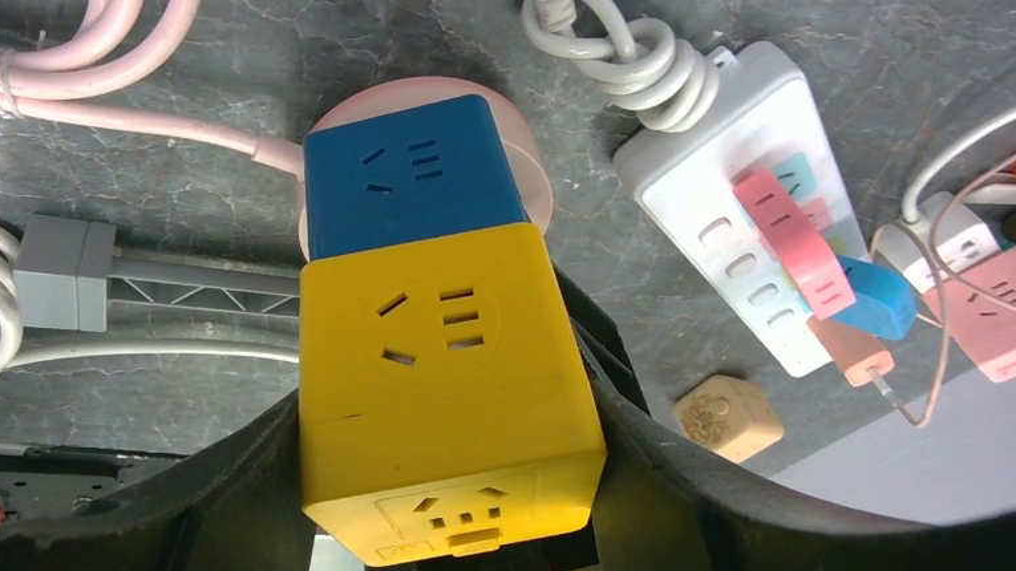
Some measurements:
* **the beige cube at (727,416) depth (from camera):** 0.462 m
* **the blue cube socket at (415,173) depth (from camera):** 0.161 m
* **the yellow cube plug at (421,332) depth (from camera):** 0.124 m
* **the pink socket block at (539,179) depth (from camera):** 0.210 m
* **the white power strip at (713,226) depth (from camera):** 0.277 m
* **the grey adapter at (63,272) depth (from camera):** 0.209 m
